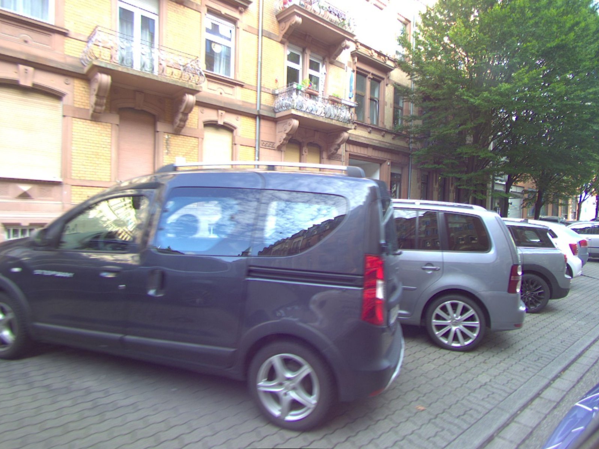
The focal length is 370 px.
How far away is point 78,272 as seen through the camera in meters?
3.02

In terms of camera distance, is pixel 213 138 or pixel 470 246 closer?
pixel 470 246

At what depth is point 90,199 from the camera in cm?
315

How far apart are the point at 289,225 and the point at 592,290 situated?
7.64 m

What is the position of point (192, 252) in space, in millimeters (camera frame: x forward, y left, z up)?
(2762, 799, -200)

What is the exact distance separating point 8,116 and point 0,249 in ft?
24.9

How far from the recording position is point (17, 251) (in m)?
3.28

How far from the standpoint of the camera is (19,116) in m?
9.05

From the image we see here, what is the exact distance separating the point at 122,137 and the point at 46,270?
856 cm

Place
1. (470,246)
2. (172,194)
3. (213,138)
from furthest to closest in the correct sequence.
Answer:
1. (213,138)
2. (470,246)
3. (172,194)

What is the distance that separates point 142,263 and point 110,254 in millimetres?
321

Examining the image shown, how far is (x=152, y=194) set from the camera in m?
3.03

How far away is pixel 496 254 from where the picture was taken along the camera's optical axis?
165 inches

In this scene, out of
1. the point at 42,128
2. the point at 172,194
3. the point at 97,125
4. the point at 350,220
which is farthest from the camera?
the point at 97,125

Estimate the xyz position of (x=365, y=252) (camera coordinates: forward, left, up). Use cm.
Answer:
(350, -62, -25)

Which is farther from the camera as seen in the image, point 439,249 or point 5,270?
point 439,249

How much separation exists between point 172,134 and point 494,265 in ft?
33.0

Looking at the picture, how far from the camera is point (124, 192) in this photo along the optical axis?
10.1 ft

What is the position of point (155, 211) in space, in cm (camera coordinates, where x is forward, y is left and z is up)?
(297, 116, 10)

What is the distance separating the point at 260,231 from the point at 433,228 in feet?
7.74

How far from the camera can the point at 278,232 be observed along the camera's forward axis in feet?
12.9

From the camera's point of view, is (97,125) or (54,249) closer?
(54,249)

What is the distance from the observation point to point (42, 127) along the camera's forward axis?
9.37 metres
